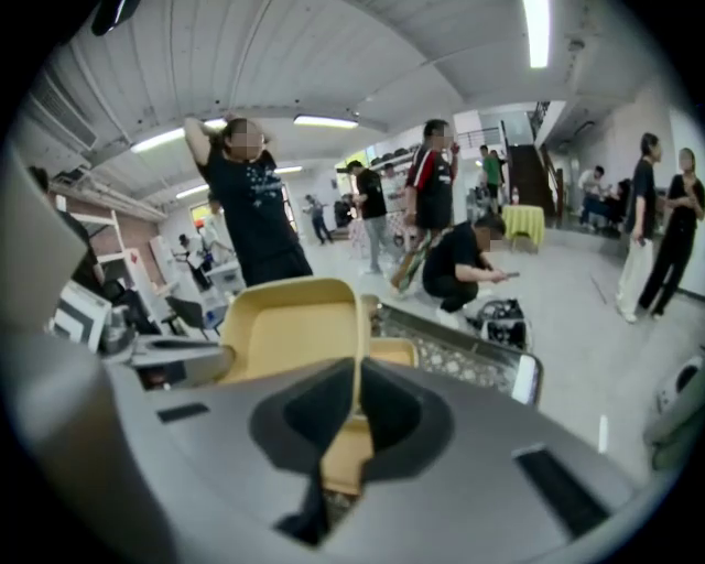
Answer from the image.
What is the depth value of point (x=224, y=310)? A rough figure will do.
About 1.3 metres.
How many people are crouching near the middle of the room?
One person
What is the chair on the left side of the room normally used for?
A chair is normally used for sitting on.
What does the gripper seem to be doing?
It seems to be handling a yellow tray-like container.
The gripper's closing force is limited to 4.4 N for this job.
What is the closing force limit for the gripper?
The gripper's closing force limit is 4.4 N.
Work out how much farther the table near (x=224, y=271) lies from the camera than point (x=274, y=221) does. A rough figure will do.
The gap is 0.7 metres.
